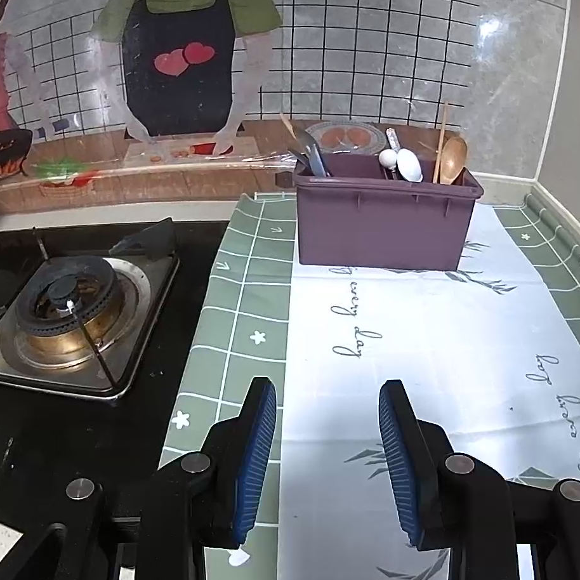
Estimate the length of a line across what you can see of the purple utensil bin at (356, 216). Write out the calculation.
Physical span ≈ 18.2 cm
Edges: (296, 207), (471, 216)
Span in pixels = sqrt((471 - 296)^2 + (216 - 207)^2) = 175 px
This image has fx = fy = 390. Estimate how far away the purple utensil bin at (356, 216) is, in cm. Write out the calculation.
Distance = focal length * physical span / span in pixels = 390 * 18.2 / 175 = 40.6 cm
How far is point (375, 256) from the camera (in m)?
0.420
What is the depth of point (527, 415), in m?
0.279
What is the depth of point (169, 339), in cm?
32.9
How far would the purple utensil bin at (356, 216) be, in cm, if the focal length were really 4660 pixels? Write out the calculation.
Distance = focal length * physical span / span in pixels = 4660 * 18.2 / 175 = 484.6 cm
